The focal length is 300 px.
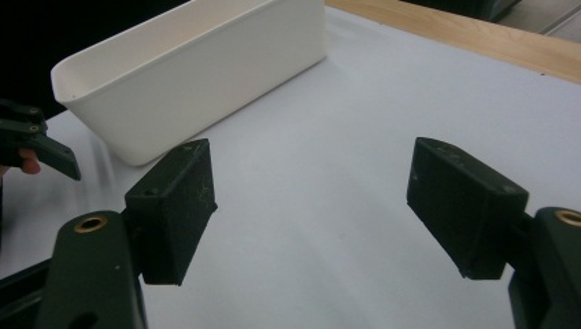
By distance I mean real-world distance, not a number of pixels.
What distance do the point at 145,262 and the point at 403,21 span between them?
477mm

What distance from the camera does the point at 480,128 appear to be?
25.2 cm

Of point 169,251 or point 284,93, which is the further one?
point 284,93

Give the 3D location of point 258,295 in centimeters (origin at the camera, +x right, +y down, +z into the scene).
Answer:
(-2.1, 8.8, 19.9)

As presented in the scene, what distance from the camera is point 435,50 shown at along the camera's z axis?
1.119 ft

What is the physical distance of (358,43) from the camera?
0.384m

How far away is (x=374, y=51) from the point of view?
0.364 m

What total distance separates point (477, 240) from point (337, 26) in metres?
0.411

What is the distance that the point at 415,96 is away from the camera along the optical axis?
0.970 ft

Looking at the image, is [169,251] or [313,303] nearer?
[169,251]

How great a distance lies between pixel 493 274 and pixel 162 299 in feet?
0.688

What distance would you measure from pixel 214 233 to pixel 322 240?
8.8 cm

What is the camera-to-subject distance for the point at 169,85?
272 mm

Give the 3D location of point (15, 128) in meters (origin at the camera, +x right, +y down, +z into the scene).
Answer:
(-0.207, -0.027, 0.223)

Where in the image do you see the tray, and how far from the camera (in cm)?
[206, 69], 28.4 cm

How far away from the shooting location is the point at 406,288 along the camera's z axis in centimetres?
18.2

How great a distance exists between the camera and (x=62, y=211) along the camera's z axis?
0.294 m

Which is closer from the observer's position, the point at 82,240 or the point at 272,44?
the point at 82,240
